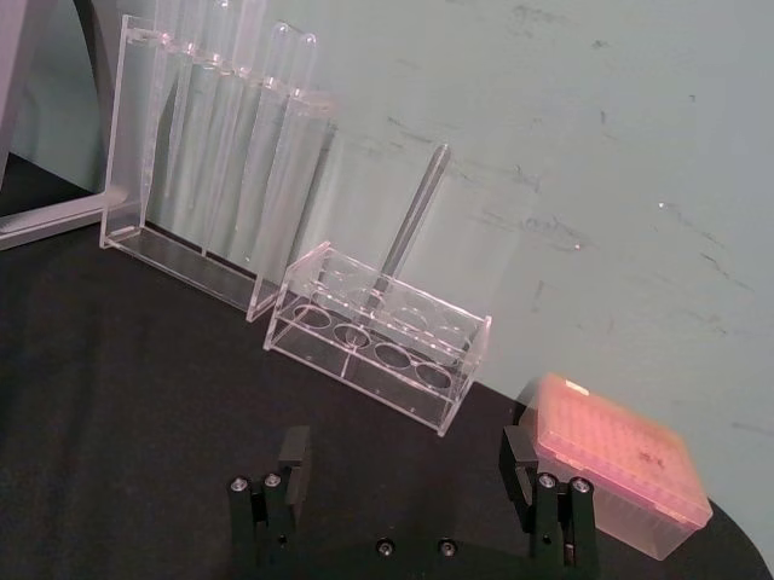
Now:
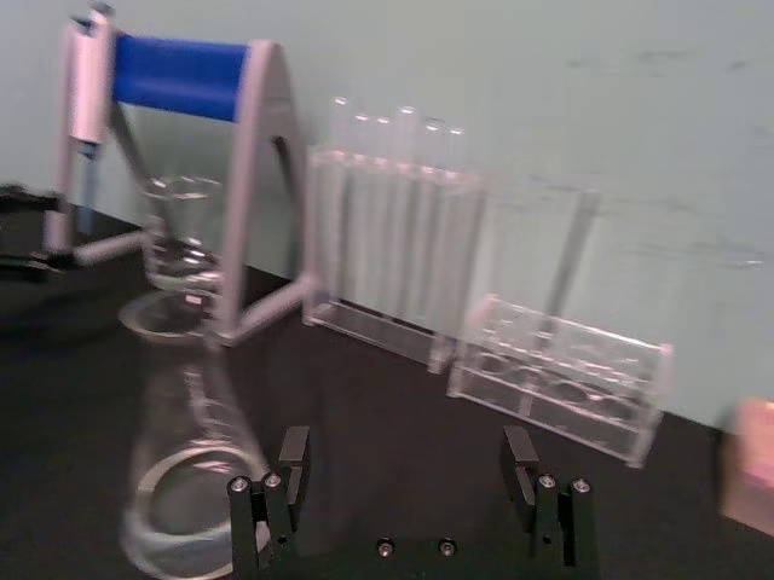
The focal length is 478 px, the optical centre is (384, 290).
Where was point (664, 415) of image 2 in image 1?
[473, 385]
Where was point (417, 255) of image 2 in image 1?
[250, 185]
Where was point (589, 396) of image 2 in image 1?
[410, 362]
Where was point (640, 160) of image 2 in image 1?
[497, 122]
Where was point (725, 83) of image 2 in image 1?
[585, 61]
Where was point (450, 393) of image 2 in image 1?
[265, 346]
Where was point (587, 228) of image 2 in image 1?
[434, 186]
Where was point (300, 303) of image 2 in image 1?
[97, 221]
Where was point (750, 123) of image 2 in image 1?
[598, 108]
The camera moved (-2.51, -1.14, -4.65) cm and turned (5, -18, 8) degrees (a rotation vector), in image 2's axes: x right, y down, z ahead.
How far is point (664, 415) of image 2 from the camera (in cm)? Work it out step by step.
In image 1: (473, 385)
Lens distortion: small
Without the rotation = (473, 385) rotated by (-5, 18, -8) degrees = (666, 417)
Shift in x = 666 - 664 = 2 px, too small to triangulate
Depth by eye ≈ 42.0 cm
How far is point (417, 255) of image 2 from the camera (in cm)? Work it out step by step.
In image 1: (250, 185)
Lens distortion: small
Without the rotation = (250, 185) rotated by (-5, 18, -8) degrees = (394, 240)
Shift in x = 394 - 417 = -23 px
Pixels from centre = 394 - 384 = 10 px
Depth = (focal length × move right - pixels from centre × move ahead) / shift = (478 × (-2.51) - 10 × (-4.65)) / (-23) = (-1199.78 - (-46.5)) / (-23) = -1153.28 / (-23) = 50.1 cm
